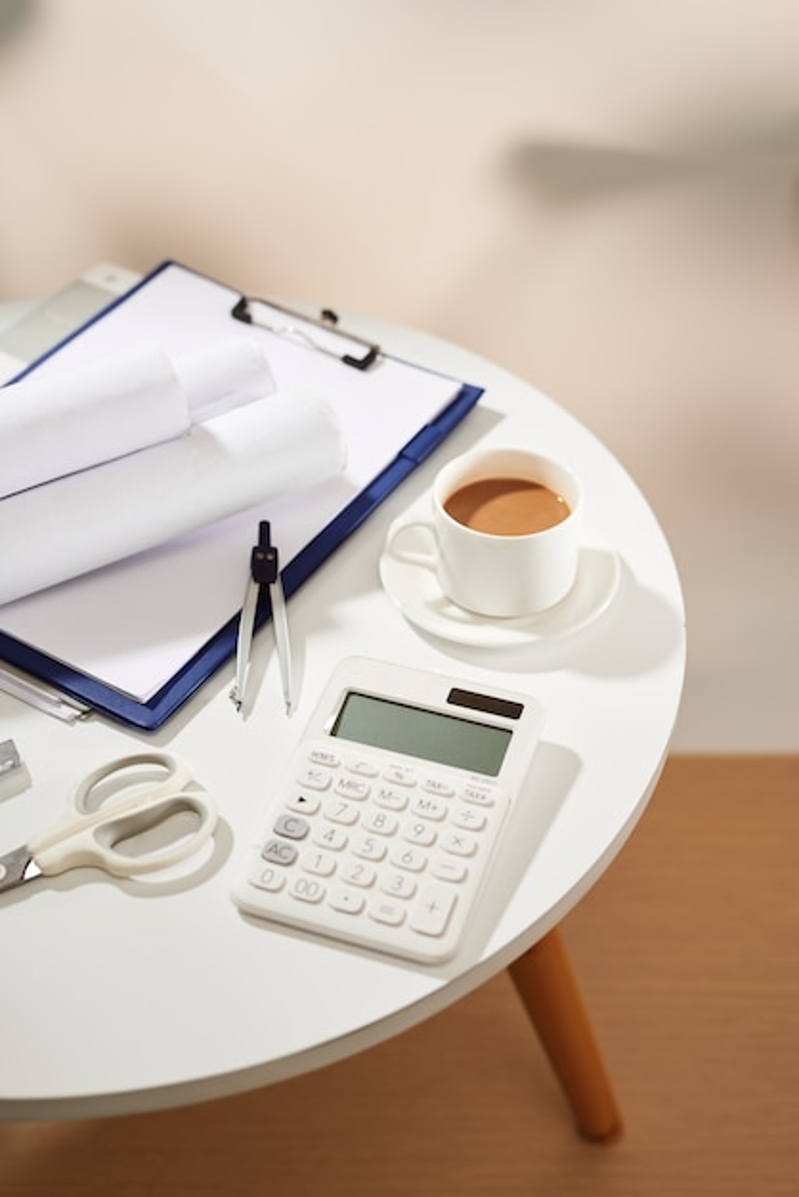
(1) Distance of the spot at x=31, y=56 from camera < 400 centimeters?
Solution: Yes
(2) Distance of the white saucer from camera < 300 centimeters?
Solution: Yes
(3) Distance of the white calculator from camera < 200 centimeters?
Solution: Yes
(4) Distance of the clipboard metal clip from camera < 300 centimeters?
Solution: Yes
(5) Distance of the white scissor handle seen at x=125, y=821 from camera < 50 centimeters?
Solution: No
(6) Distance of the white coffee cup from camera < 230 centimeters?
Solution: Yes
